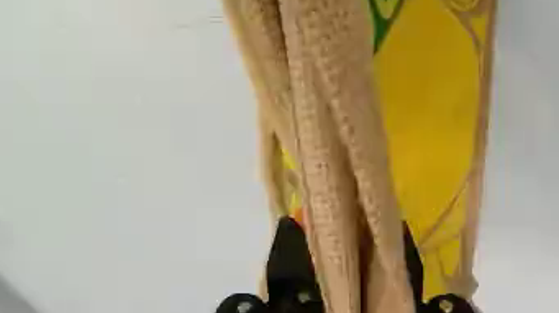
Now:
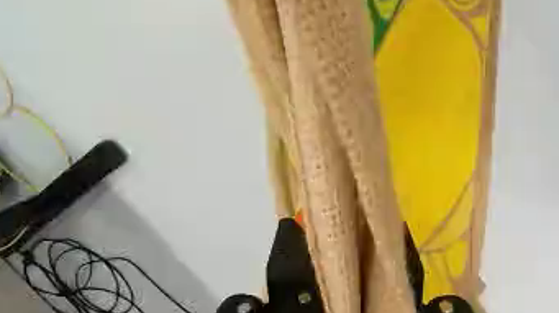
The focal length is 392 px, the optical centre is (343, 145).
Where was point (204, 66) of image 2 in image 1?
[64, 98]
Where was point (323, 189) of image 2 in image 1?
moved
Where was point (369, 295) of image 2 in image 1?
moved
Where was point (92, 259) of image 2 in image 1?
out of view
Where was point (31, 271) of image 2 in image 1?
out of view
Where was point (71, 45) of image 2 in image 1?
out of view
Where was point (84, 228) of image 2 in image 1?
out of view
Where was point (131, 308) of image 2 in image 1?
out of view
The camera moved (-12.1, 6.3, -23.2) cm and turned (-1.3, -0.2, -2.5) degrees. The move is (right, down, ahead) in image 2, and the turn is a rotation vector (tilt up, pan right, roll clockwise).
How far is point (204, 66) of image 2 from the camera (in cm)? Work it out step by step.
Match in image 1: (64, 98)
Lens distortion: small
Without the rotation = (64, 98) rotated by (1.3, 0.2, 2.5) degrees = (68, 77)
Parallax in x = 68 - 204 = -136 px
Pixels from centre = 68 - 343 = -275 px
Depth = (focal length * move right - pixels from centre * move ahead) / parallax = (392 * (-12.1) - (-275) * (-23.2)) / (-136) = (-4743.2 - 6380) / (-136) = -11123.2 / (-136) = 81.8 cm
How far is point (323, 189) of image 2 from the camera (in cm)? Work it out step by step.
Match in image 1: it moved, so can't triangulate
Estimated depth: about 10.1 cm
